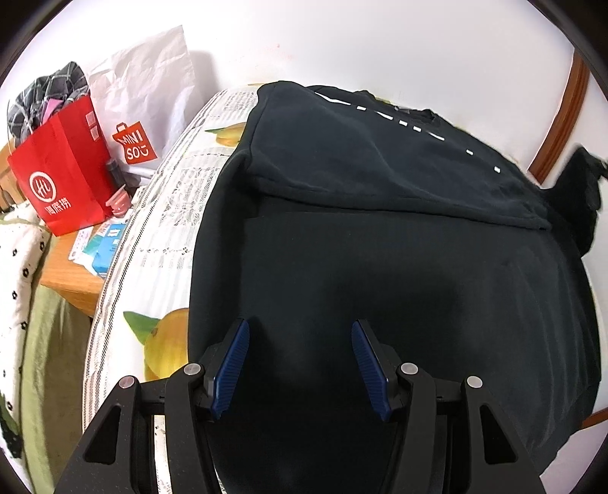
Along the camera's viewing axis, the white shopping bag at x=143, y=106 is 26.6 cm out.
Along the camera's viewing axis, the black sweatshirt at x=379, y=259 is 15.5 cm out.
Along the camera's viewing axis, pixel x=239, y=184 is 15.6 cm out.
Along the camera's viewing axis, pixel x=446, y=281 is 15.0 cm out.
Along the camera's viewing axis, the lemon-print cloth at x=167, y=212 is 16.9 cm out.
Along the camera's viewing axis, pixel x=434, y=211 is 19.2 cm out.
